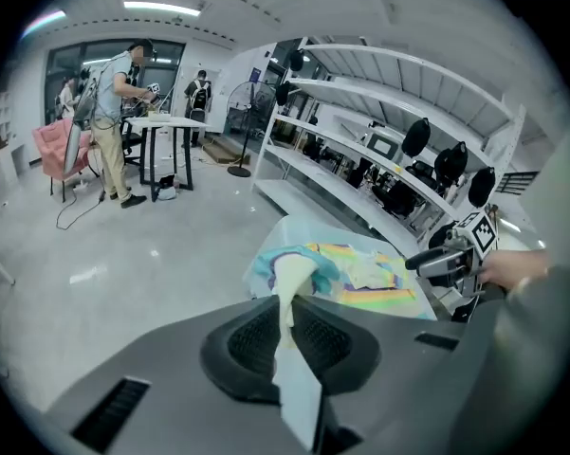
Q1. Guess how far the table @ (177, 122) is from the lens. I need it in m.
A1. 0.93 metres from the camera.

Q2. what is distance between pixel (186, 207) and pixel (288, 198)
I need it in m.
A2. About 1.18 metres apart.

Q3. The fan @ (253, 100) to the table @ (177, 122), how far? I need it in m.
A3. My estimate is 1.19 metres.

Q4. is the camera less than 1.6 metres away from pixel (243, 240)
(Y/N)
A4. Y.

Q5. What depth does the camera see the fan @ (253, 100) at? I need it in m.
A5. About 1.58 metres from the camera.

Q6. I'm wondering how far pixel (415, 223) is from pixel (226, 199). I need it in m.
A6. Around 4.35 metres, point to point.

